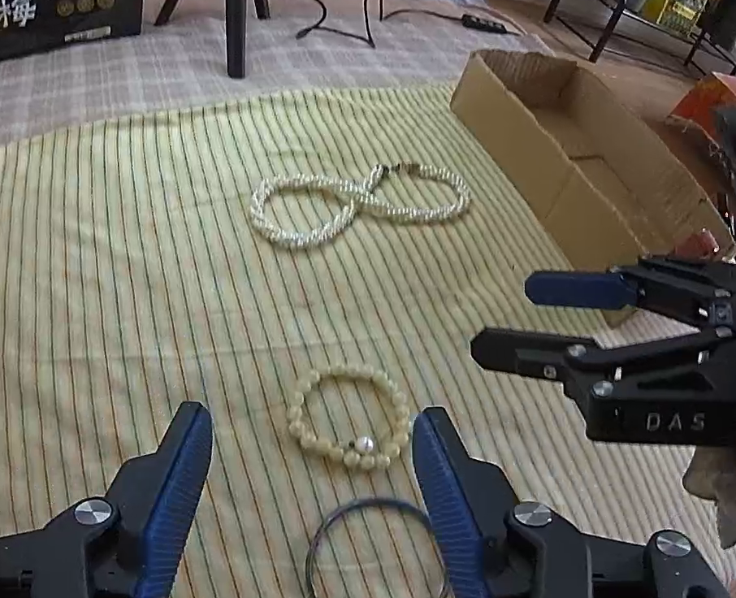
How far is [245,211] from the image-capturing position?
305mm

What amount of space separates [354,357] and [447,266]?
9.7cm

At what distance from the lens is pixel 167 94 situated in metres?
0.355

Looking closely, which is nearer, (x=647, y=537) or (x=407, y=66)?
(x=647, y=537)

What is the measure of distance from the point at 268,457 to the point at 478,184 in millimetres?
264

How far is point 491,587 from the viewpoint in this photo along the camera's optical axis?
0.069 m

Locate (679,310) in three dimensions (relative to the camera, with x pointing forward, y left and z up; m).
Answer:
(0.202, -0.147, -0.006)

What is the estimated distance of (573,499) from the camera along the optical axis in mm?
251

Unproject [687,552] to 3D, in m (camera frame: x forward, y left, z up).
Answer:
(0.066, -0.057, -0.043)

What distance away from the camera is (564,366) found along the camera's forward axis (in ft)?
0.563

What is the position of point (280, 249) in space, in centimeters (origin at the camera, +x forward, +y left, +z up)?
(29.0, 5.1, 2.9)

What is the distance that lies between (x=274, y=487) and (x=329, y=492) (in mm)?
26

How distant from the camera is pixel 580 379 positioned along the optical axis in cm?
16.3

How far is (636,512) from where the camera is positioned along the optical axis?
0.839 feet

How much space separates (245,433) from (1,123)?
30.4cm

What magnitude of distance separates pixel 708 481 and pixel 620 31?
2.677m

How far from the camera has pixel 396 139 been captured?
1.271 ft

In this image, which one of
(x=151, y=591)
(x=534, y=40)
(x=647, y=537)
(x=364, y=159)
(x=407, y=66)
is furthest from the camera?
(x=534, y=40)

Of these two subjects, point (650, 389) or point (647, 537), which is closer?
point (650, 389)

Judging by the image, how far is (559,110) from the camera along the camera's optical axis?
1.633ft

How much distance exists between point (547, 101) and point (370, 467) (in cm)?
43.7

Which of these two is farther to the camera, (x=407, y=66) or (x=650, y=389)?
(x=407, y=66)

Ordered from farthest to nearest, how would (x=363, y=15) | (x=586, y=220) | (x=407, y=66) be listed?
(x=363, y=15) → (x=407, y=66) → (x=586, y=220)
